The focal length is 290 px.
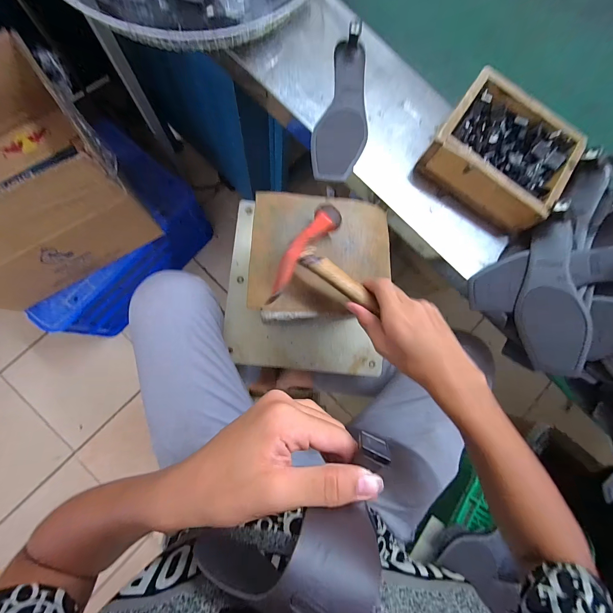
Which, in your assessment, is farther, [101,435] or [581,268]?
[101,435]

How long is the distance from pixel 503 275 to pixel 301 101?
390mm

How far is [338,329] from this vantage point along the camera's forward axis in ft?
1.707

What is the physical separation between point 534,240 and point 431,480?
38.4cm

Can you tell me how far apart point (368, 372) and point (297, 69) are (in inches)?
19.69

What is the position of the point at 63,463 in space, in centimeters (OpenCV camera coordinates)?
(-84.5, 54.8, 100.8)

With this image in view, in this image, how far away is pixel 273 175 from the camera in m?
0.971

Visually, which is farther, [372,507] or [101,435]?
[101,435]

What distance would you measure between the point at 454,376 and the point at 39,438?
1421mm

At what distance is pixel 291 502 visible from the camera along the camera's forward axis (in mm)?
165

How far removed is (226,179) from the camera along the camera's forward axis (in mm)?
1190

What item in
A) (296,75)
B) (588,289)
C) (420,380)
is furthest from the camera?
(296,75)

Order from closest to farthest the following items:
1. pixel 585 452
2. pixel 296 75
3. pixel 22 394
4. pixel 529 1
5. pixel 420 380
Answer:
pixel 420 380, pixel 296 75, pixel 529 1, pixel 585 452, pixel 22 394

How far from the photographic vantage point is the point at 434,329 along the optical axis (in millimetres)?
297

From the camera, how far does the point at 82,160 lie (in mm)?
544

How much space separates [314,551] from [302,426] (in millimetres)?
61

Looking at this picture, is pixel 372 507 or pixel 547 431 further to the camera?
pixel 547 431

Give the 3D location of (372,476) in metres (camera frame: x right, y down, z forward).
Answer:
(0.040, 0.103, 0.176)

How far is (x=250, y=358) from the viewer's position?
1.610ft

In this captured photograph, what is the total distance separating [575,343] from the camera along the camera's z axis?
37.5 centimetres

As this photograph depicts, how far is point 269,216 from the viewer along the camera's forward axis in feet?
1.218

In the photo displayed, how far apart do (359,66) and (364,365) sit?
0.480 meters

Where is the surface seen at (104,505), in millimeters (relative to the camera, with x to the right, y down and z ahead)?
(-160, 158, 230)
